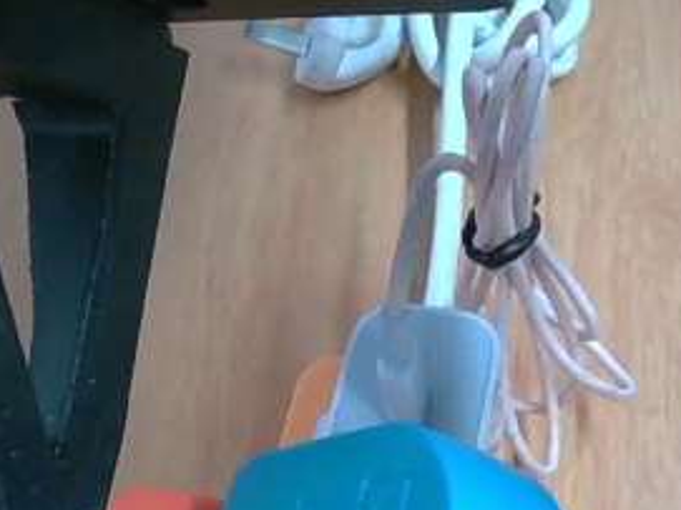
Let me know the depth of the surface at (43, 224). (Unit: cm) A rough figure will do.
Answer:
About 13 centimeters.
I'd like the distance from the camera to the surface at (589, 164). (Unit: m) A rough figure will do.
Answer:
About 0.28 meters.
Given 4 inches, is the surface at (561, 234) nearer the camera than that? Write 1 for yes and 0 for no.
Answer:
0
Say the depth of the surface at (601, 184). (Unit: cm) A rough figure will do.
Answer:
About 28 centimeters.
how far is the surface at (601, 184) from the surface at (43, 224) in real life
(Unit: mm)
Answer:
About 182 millimeters.
